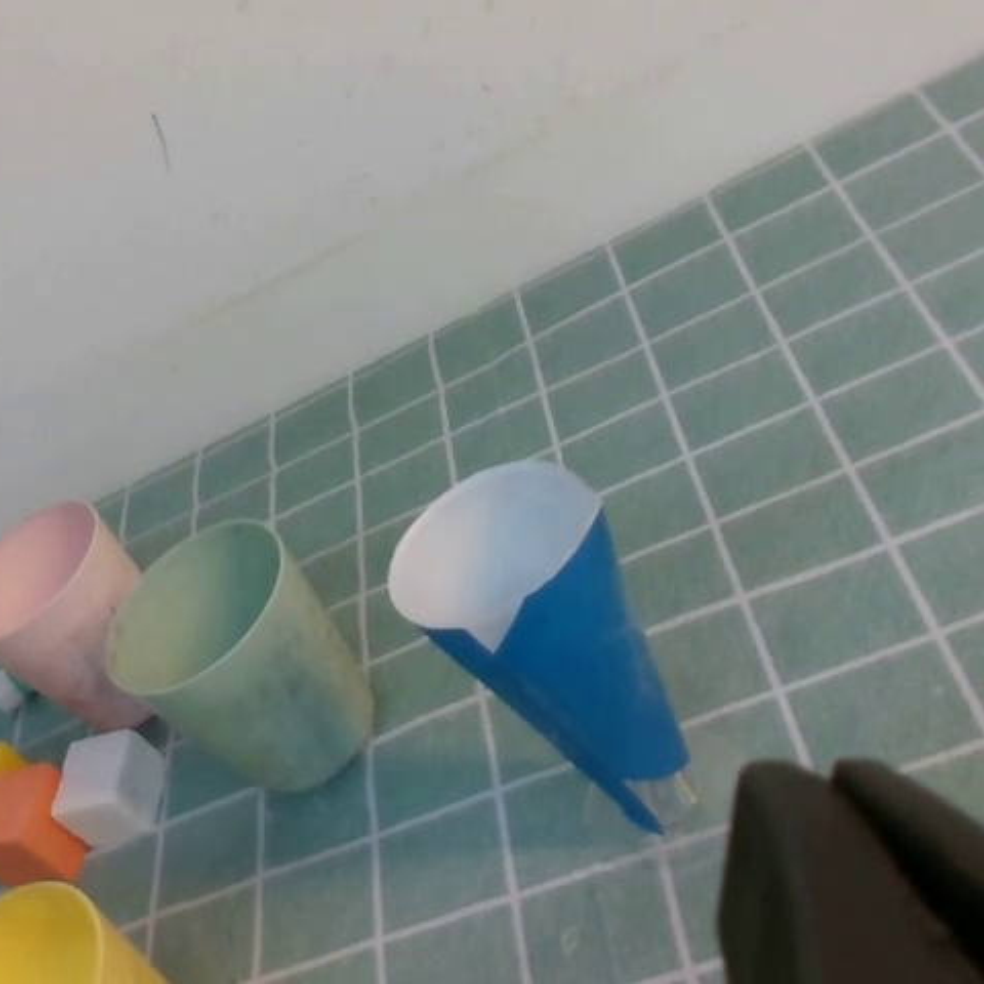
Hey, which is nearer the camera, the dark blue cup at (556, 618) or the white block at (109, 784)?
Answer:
the dark blue cup
